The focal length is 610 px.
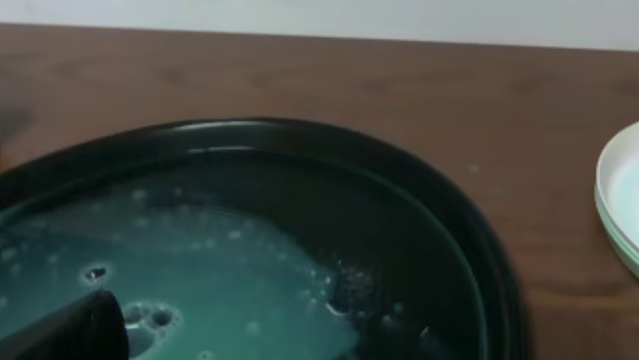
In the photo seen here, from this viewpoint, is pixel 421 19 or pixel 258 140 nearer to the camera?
pixel 258 140

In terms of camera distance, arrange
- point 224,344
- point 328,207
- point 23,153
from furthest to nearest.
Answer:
point 23,153 → point 328,207 → point 224,344

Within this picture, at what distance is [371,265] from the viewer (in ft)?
1.136

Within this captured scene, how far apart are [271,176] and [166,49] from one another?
0.275 metres

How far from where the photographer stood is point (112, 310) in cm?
9.9

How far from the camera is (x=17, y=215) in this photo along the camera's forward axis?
0.418 metres

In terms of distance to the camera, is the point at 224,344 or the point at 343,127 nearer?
the point at 224,344

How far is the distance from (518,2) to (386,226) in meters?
0.300

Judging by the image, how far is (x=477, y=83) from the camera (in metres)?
0.520

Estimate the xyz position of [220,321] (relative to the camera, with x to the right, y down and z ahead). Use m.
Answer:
(-0.048, 0.071, 0.327)

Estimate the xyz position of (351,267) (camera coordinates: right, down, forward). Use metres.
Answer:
(0.019, 0.049, 0.348)

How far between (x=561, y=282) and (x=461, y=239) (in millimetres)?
61

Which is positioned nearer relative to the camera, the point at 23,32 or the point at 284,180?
the point at 284,180

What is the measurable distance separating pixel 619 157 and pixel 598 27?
0.749 feet

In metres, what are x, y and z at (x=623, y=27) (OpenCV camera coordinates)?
(0.288, -0.144, 0.529)

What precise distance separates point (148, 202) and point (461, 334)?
0.223 m

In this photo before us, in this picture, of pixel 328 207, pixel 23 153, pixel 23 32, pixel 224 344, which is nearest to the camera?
pixel 224 344

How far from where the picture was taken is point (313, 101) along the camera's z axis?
1.701 ft

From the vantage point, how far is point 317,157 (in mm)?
437

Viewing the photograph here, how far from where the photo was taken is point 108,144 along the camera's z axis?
45.0 centimetres

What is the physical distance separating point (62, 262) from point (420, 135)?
251 millimetres

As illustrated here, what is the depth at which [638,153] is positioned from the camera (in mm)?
371

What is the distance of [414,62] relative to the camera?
563mm
